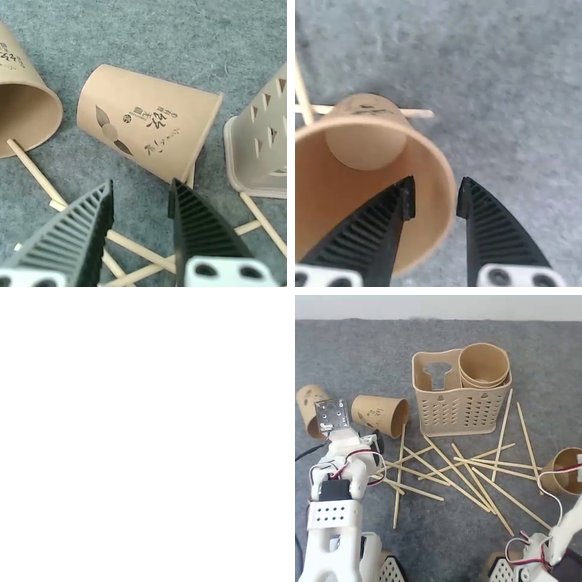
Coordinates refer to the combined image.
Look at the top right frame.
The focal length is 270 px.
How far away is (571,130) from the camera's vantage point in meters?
0.21

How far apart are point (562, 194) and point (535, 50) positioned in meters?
0.11

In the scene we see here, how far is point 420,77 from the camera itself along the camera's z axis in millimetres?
182

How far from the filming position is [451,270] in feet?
0.72

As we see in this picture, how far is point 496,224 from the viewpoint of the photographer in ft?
0.33

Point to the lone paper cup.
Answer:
(310, 198)

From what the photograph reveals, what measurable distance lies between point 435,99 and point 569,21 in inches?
4.18

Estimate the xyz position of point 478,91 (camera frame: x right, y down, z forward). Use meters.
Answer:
(0.028, -0.037, 0.190)

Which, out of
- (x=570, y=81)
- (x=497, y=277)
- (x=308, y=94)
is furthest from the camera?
(x=570, y=81)

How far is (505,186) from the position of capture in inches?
8.20

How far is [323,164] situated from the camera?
0.548 ft

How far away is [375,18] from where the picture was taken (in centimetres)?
17.1

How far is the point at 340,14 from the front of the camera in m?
0.17

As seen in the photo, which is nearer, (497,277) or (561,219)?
(497,277)

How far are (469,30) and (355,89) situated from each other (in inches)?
3.36

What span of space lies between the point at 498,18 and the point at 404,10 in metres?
0.06

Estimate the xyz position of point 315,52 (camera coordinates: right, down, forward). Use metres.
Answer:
(-0.079, -0.058, 0.172)

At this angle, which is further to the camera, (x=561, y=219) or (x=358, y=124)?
(x=561, y=219)
